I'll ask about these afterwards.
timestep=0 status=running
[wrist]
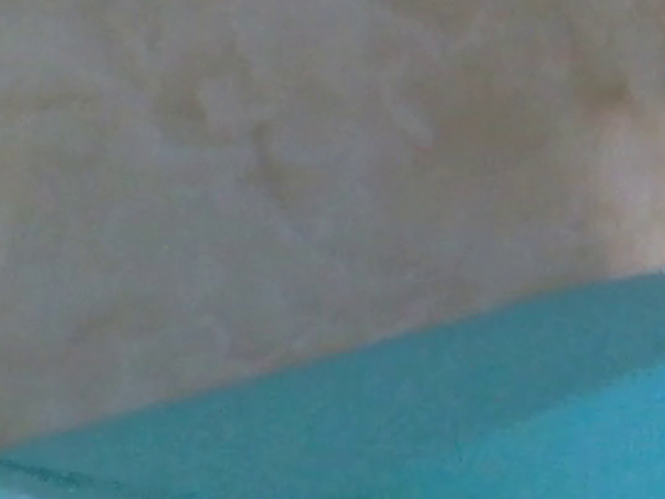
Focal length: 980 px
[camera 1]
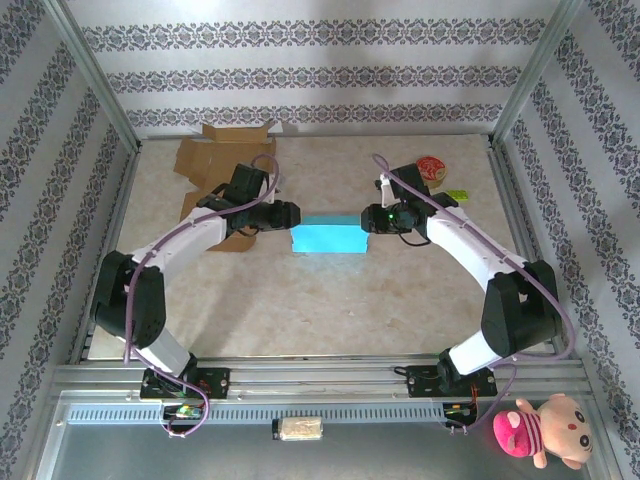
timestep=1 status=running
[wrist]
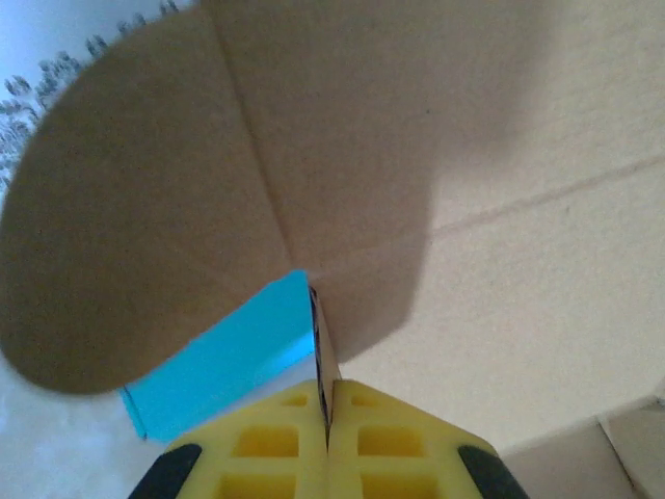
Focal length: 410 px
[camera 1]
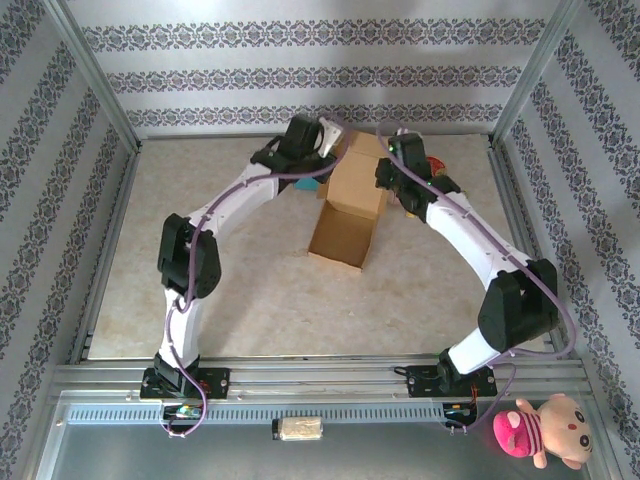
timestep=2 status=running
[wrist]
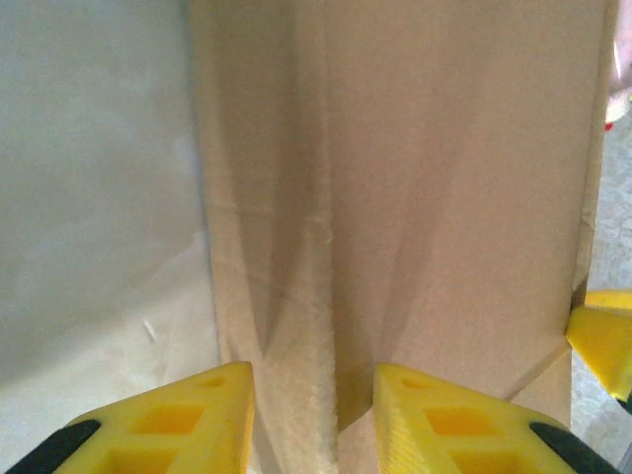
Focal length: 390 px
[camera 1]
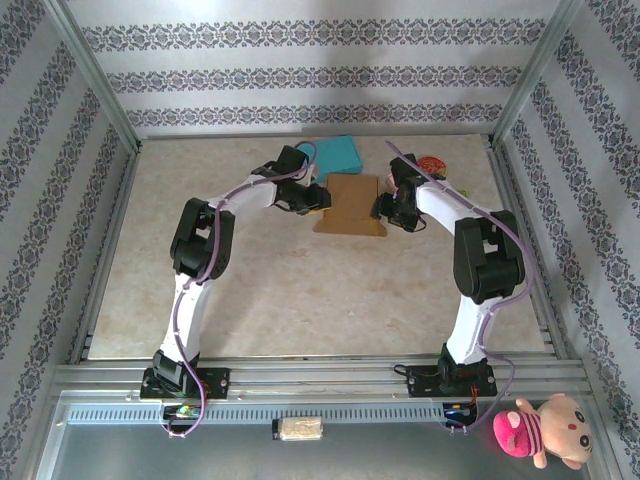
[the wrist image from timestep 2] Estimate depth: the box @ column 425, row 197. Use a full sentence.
From where the picture was taken, the box @ column 425, row 197 is about 111mm away.
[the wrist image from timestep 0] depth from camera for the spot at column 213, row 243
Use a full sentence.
The distance from the camera to the spot at column 213, row 243 is 240mm.
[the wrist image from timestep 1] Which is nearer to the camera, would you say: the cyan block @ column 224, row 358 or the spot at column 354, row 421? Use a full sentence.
Depth-wise, of the cyan block @ column 224, row 358 and the spot at column 354, row 421, the nearer is the spot at column 354, row 421.
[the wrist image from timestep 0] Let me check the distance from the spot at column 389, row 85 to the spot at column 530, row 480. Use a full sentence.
The real-world distance between the spot at column 389, row 85 and the spot at column 530, row 480 is approximately 170mm.
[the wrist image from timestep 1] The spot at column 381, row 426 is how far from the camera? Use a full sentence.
Seen from the camera, the spot at column 381, row 426 lies at a depth of 71mm.
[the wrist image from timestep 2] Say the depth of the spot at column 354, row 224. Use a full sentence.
Relative to the camera, the spot at column 354, row 224 sits at a depth of 96mm.
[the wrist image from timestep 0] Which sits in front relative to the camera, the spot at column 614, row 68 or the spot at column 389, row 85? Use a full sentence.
Of the spot at column 614, row 68 and the spot at column 389, row 85, the lower depth value goes to the spot at column 389, row 85.
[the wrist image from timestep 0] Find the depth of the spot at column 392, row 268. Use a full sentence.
The spot at column 392, row 268 has a depth from the camera of 267mm.
